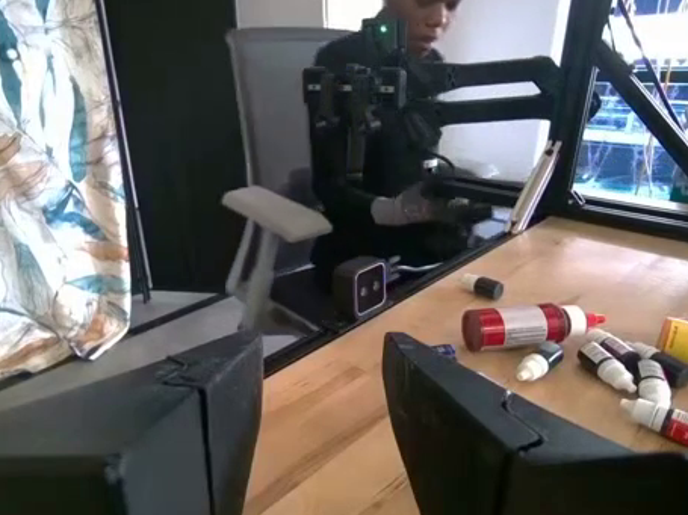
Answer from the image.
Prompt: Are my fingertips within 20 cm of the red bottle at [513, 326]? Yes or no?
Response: No.

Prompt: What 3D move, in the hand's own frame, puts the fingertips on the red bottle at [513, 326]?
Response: Right 17.5 cm, down 12.9 cm and forward 25.9 cm.

